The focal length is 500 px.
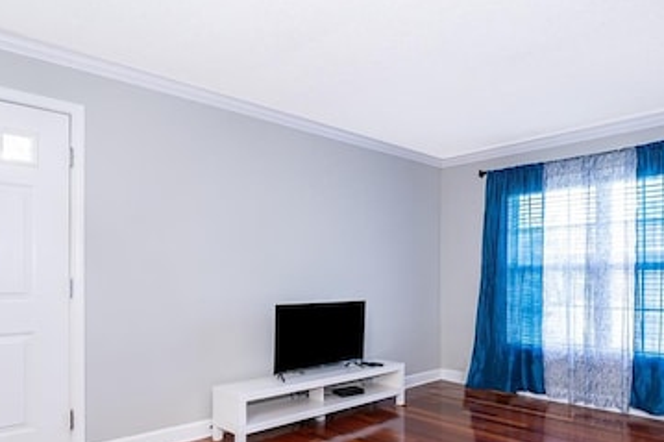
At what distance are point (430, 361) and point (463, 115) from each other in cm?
271

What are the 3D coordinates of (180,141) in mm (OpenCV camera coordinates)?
(-1022, -524, 3766)

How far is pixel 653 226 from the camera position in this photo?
3.78 m

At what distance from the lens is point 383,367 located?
437 cm

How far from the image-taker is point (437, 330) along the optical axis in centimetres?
546

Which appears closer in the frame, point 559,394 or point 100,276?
point 100,276

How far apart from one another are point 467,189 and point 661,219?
204 centimetres

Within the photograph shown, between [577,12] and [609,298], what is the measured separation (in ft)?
8.43

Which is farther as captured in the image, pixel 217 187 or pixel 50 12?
pixel 217 187

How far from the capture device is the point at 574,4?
239cm

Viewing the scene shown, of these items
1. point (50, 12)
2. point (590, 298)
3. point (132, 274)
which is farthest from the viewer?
point (590, 298)

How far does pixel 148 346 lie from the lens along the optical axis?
11.4 feet

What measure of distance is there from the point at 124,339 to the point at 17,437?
76 centimetres

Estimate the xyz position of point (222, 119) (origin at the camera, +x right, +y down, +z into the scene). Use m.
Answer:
(-0.77, -0.72, 3.99)

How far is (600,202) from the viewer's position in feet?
13.6

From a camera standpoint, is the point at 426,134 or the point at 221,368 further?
the point at 426,134

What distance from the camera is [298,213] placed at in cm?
436

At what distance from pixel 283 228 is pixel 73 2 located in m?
2.05

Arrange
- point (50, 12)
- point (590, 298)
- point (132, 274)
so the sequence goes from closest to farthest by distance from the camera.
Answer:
1. point (50, 12)
2. point (132, 274)
3. point (590, 298)

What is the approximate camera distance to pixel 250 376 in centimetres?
393

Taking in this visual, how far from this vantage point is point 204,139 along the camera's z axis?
388 centimetres

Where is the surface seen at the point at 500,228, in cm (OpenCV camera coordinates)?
(171, 8, 491)

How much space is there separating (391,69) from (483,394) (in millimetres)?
3174
